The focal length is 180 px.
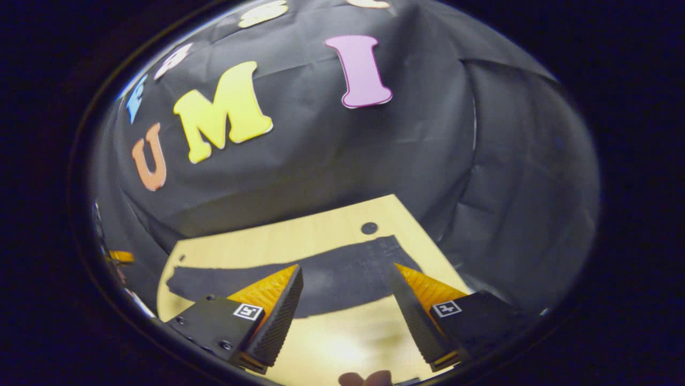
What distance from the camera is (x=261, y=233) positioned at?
600 mm

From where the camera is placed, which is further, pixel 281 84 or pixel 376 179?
pixel 376 179

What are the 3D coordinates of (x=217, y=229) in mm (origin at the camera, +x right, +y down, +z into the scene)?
(-575, 161, 616)

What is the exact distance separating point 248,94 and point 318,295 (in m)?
0.657

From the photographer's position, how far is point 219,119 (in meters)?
0.394

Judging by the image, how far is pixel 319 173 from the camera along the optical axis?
56.2cm

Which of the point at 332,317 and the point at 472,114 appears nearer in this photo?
the point at 332,317

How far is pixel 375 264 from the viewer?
1.242ft

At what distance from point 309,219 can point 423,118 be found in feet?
1.930

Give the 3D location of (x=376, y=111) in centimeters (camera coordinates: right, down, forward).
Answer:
(10.4, -30.6, 47.1)

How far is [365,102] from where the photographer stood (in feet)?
1.449

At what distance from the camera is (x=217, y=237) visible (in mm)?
615

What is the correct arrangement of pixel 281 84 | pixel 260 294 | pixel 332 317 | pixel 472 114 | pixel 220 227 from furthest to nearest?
1. pixel 220 227
2. pixel 472 114
3. pixel 281 84
4. pixel 332 317
5. pixel 260 294

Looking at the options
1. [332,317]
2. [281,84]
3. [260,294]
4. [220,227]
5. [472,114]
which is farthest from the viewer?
[220,227]

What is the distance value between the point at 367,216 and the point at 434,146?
39.0 centimetres

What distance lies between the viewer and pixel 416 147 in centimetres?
56.4

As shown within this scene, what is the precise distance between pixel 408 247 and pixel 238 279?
50.6 centimetres

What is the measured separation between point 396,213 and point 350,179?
20.7 cm

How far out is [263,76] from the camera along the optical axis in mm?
349

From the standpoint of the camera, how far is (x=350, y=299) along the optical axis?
31.5cm

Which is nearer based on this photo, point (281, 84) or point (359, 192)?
point (281, 84)

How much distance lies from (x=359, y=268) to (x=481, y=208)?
0.705 meters

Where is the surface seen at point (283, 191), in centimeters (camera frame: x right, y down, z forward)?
(-20.9, -2.7, 57.2)
